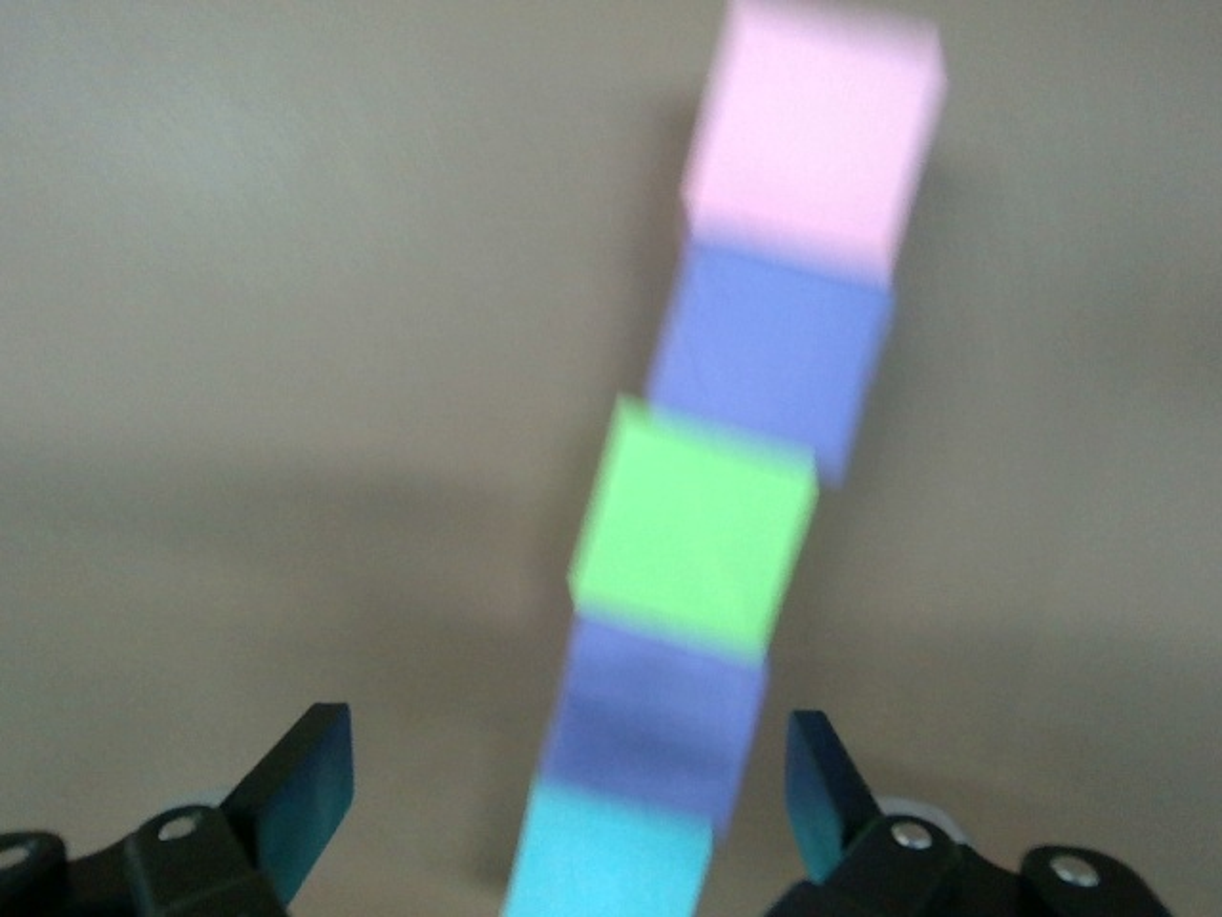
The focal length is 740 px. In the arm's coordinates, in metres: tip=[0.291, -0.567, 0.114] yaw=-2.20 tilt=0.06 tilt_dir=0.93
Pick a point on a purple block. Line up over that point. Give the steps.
Purple block: at (655, 717)
Going straight down, the gripper lands at: (595, 652)
Gap right in the picture ≈ 0.018 m
Gap up in the picture ≈ -0.020 m
Picture right, in the arm's axes = (cos(yaw), sin(yaw)) = (cos(-2.20), sin(-2.20)) = (-0.589, -0.808)
Picture up, in the arm's axes = (-sin(yaw), cos(yaw)) = (0.808, -0.589)
Move = gap right × picture right + gap up × picture up = 0.018 × (-0.589, -0.808) + (-0.020) × (0.808, -0.589) = (-0.027, -0.003) m
Target = tip + move = (0.291, -0.567) + (-0.027, -0.003) = (0.264, -0.570) m
Length of the move = √((-0.027)² + (-0.003)²) = 0.027 m
Already lined up (within 0.02 m)? 0.027 ≥ 0.02, so no
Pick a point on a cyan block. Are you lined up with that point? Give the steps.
Cyan block: at (596, 854)
Going straight down, the gripper lands at: (595, 652)
Gap right in the picture ≈ 0.000 m
Gap up in the picture ≈ -0.066 m
Picture right, in the arm's axes = (cos(yaw), sin(yaw)) = (cos(-2.20), sin(-2.20)) = (-0.589, -0.808)
Picture up, in the arm's axes = (-sin(yaw), cos(yaw)) = (0.808, -0.589)
Move = gap right × picture right + gap up × picture up = 0.000 × (-0.589, -0.808) + (-0.066) × (0.808, -0.589) = (-0.053, 0.039) m
Target = tip + move = (0.291, -0.567) + (-0.053, 0.039) = (0.238, -0.528) m
Length of the move = √((-0.053)² + 0.039²) = 0.066 m
Lined up (within 0.02 m)? 0.066 ≥ 0.02, so no
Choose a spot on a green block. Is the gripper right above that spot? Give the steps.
Green block: at (697, 516)
Going straight down, the gripper lands at: (595, 652)
Gap right in the picture ≈ 0.031 m
Gap up in the picture ≈ 0.042 m
Picture right, in the arm's axes = (cos(yaw), sin(yaw)) = (cos(-2.20), sin(-2.20)) = (-0.589, -0.808)
Picture up, in the arm's axes = (-sin(yaw), cos(yaw)) = (0.808, -0.589)
Move = gap right × picture right + gap up × picture up = 0.031 × (-0.589, -0.808) + 0.042 × (0.808, -0.589) = (0.016, -0.050) m
Target = tip + move = (0.291, -0.567) + (0.016, -0.050) = (0.307, -0.617) m
Length of the move = √(0.016² + (-0.050)²) = 0.052 m
Lined up (within 0.02 m)? 0.052 ≥ 0.02, so no
